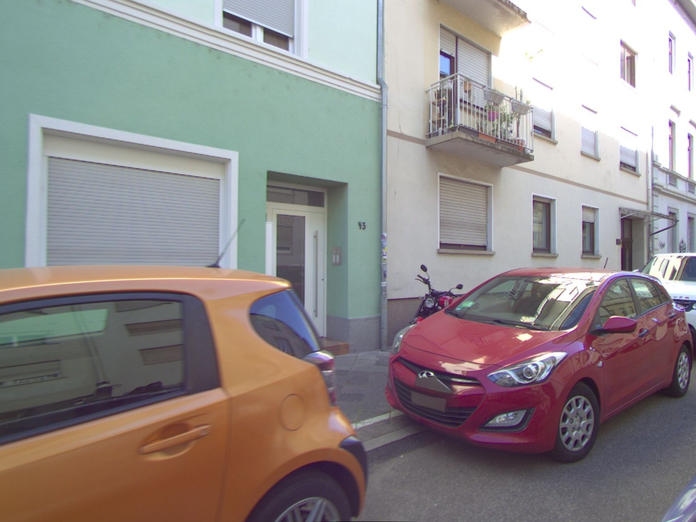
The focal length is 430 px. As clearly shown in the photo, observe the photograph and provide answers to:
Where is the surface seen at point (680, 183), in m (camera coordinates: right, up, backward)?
(14.23, 3.18, -17.80)

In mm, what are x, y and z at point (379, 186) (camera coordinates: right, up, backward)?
(561, 1220, -7378)

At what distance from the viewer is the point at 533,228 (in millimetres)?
12118

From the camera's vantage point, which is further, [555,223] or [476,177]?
[555,223]

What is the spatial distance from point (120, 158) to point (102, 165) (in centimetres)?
21

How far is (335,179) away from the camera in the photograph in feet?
22.3

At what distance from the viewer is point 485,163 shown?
9263 mm

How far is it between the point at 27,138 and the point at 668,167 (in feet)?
66.6

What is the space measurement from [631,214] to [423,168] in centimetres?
1144

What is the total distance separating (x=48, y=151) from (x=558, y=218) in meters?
11.0

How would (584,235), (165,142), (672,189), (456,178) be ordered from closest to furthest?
(165,142) < (456,178) < (584,235) < (672,189)

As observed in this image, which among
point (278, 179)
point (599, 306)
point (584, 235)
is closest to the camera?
point (599, 306)

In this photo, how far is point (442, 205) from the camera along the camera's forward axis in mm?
8563

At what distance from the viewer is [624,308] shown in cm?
426

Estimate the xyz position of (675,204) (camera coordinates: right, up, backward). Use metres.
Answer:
(13.59, 2.25, -17.27)

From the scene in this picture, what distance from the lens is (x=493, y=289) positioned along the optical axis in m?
4.66

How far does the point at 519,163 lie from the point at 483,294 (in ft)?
21.5

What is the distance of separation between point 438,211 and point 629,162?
10468 mm

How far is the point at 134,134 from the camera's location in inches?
200

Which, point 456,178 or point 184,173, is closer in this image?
point 184,173

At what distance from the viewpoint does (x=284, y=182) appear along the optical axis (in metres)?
6.95

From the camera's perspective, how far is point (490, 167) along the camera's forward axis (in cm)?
939

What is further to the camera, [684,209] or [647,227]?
[684,209]
